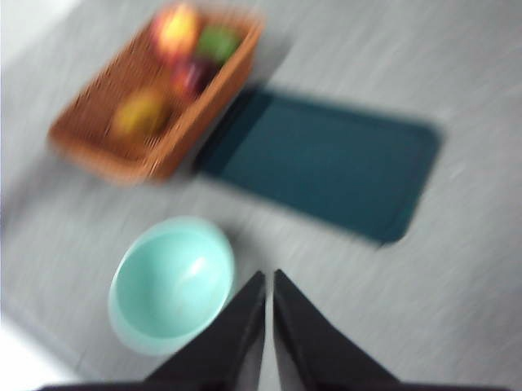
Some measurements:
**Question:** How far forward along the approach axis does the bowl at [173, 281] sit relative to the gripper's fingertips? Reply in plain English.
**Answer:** About 236 mm along the axis.

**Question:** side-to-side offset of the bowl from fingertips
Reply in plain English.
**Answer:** It comes to 103 mm left.

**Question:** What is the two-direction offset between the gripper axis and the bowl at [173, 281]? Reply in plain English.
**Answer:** Shift 103 mm left and 162 mm down.

